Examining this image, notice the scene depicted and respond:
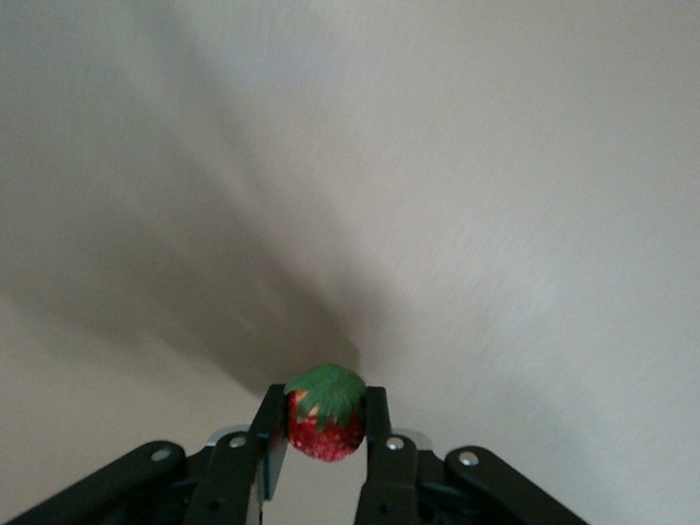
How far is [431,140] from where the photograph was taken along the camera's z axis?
5.75 inches

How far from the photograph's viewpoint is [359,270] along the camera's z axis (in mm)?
157

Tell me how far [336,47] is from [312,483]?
0.17 meters

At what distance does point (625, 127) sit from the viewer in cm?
14.7

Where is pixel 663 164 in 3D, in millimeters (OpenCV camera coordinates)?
(111, -37, 150)

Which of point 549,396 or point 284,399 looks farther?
point 549,396

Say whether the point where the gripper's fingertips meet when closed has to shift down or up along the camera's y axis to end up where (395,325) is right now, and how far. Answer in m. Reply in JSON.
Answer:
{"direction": "up", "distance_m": 0.040}

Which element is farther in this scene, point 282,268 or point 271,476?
point 282,268

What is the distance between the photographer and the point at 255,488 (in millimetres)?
100

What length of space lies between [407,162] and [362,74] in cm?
3.2

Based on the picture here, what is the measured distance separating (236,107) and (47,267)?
0.298 ft

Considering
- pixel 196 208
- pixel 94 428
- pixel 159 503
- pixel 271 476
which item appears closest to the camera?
pixel 159 503

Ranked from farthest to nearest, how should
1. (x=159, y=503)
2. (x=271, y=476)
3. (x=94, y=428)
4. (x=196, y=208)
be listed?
(x=94, y=428), (x=196, y=208), (x=271, y=476), (x=159, y=503)

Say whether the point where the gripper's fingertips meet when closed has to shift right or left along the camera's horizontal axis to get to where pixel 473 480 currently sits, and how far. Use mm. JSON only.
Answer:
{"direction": "right", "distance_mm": 39}

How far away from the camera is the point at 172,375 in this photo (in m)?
0.17

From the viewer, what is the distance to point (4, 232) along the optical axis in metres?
0.15

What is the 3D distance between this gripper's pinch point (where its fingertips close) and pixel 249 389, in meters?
0.03

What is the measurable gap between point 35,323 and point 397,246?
5.47 inches

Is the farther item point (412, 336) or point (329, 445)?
point (412, 336)

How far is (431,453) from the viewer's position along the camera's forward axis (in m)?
0.12

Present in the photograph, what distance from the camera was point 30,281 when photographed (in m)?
0.15

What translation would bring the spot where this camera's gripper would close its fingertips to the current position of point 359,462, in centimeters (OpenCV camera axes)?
(1.3, 2.0, 1.5)

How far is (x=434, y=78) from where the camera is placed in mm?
141

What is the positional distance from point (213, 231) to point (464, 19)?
0.363ft

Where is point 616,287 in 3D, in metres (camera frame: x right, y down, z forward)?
(0.101, 0.008, 0.162)

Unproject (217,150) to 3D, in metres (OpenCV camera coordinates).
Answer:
(-0.047, -0.040, 0.145)

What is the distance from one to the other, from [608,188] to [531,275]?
0.04 metres
